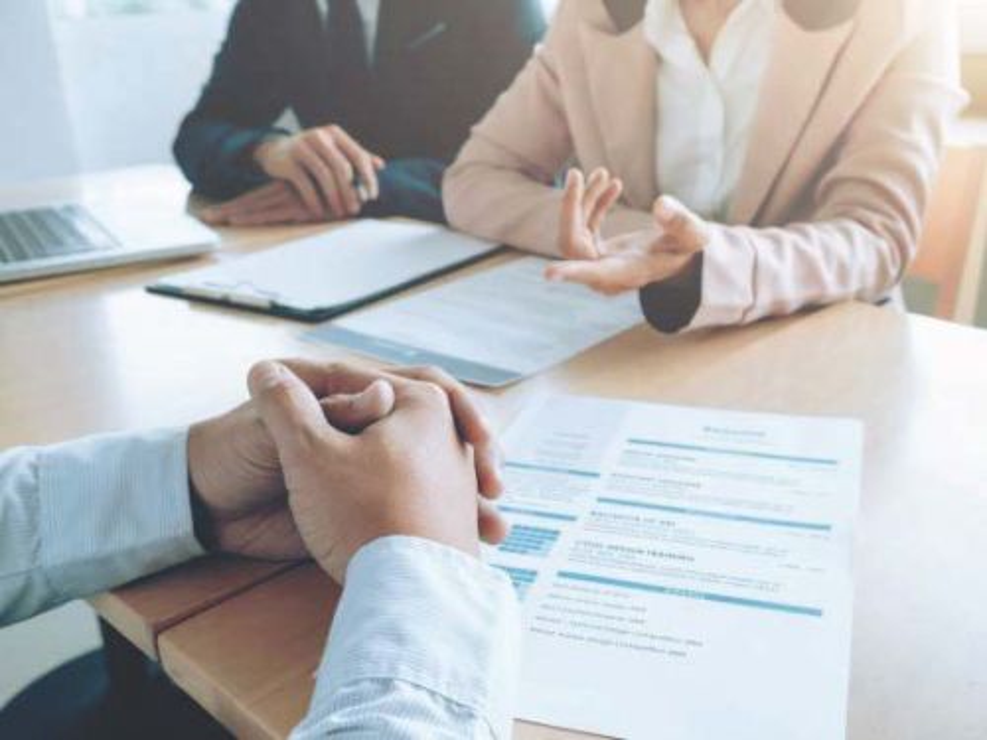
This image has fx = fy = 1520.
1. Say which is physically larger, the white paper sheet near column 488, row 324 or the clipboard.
Of the two objects, the clipboard and the white paper sheet near column 488, row 324, the larger is the clipboard.
